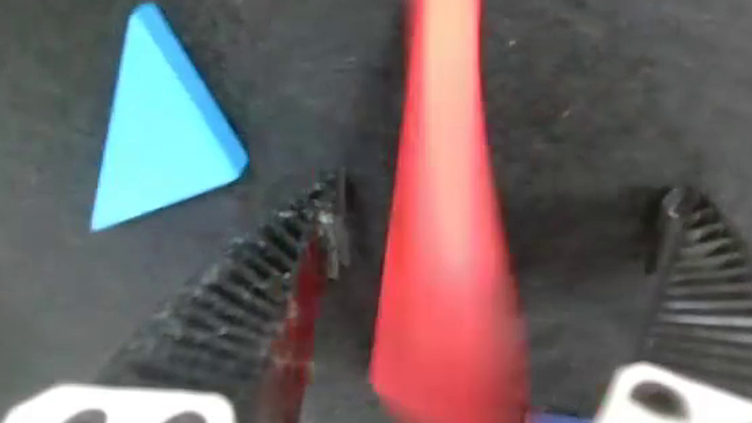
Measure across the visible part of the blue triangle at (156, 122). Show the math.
True size ≈ 2.6 cm
Opposite edges: (110, 114), (239, 139)
Size in the image = √((239 - 110)² + (139 - 114)²) = 131 px
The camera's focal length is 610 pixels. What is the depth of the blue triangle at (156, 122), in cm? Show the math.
Distance = focal length · true size / size in the image = 610 · 2.6 / 131 = 12.1 cm
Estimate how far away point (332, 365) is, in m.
0.148
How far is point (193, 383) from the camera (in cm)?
8.0
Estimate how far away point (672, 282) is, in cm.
9.2
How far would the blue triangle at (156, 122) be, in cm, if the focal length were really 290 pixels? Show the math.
Distance = focal length · true size / size in the image = 290 · 2.6 / 131 = 5.8 cm
